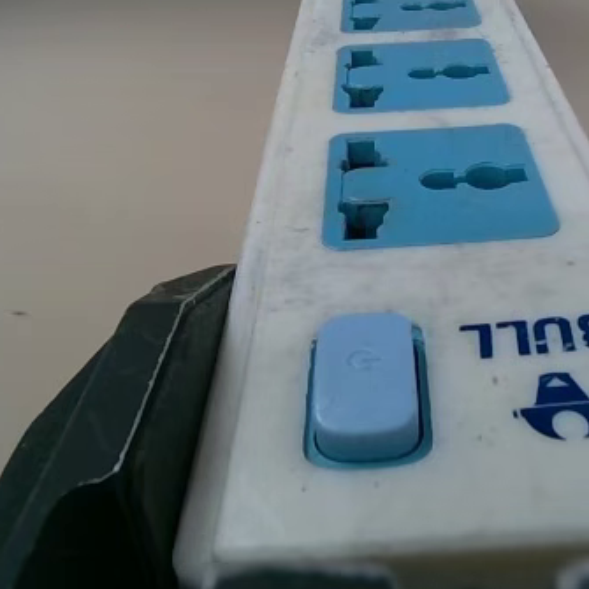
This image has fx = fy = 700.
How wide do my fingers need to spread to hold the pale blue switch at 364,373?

1.0 centimeters

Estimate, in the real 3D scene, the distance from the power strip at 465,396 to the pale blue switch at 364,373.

1.0 centimeters

